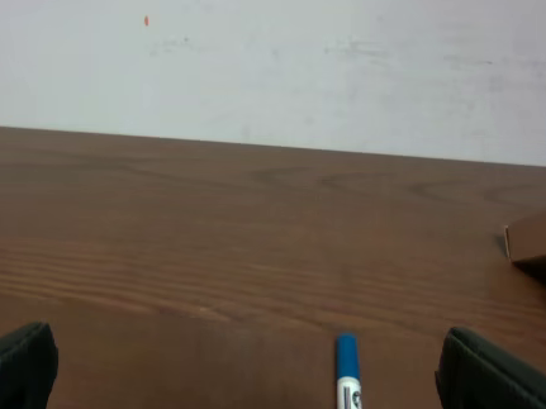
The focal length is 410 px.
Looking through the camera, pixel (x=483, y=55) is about 54.6 centimetres away.
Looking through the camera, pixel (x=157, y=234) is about 41.5 centimetres away.
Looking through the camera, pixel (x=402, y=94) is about 57.7 centimetres away.
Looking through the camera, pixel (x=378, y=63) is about 55.8 centimetres away.
